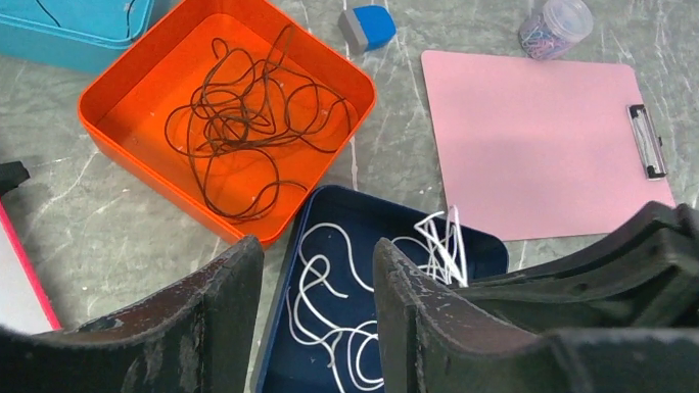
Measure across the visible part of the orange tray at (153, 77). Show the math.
Actual size ≈ 19.2 cm
Opposite edges: (137, 42), (322, 175)
Apparent size = √((322 - 137)² + (175 - 42)²) = 228 px
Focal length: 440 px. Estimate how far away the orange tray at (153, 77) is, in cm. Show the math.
Distance from the camera = focal length × actual size / apparent size = 440 × 19.2 / 228 = 37.1 cm
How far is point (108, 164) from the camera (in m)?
0.372
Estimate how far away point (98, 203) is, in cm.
36.2
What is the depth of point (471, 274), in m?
0.429
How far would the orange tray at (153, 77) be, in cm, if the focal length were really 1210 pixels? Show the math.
Distance from the camera = focal length × actual size / apparent size = 1210 × 19.2 / 228 = 101.9 cm
